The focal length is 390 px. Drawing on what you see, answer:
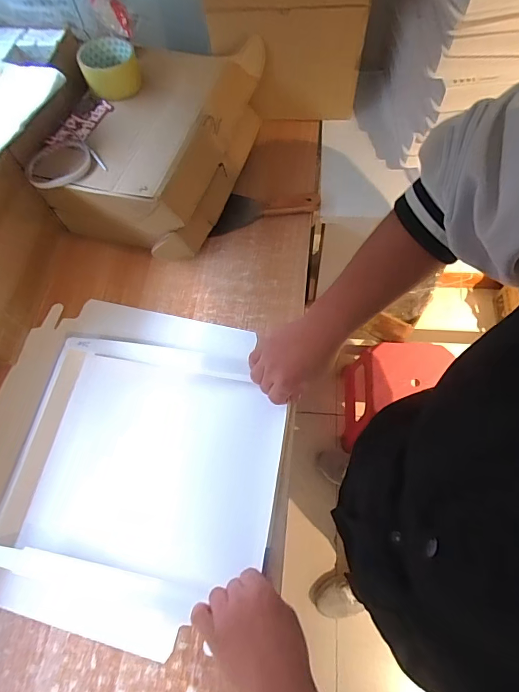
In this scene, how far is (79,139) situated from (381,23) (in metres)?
0.578

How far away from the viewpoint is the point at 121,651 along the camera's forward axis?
1.397ft

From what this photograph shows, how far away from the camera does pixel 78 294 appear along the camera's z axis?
0.598 meters

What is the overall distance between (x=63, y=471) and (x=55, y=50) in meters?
0.596

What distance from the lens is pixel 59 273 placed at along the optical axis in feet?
1.951

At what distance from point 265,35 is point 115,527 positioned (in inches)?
28.56

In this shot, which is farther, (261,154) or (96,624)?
(261,154)

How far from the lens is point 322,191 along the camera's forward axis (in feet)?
2.191

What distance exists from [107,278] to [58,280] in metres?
0.070

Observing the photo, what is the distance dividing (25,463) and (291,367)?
364 millimetres

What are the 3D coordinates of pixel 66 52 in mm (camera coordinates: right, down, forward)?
(-289, -438, 588)

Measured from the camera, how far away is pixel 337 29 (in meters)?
0.606

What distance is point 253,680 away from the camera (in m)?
0.320

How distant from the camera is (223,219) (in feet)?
2.139

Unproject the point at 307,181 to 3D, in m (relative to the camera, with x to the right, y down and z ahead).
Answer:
(0.091, -0.313, 0.748)

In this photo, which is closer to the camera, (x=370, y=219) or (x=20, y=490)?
(x=20, y=490)

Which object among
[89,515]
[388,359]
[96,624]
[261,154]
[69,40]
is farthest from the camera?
[388,359]

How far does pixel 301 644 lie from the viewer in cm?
34.7

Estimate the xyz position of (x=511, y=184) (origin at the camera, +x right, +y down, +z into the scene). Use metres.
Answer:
(0.159, -0.102, 0.248)

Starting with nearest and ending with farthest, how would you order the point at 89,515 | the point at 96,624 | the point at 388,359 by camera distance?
the point at 96,624
the point at 89,515
the point at 388,359

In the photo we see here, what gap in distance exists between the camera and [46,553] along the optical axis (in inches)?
17.27

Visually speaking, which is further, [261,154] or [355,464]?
[261,154]

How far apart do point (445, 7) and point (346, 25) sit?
18.5 centimetres
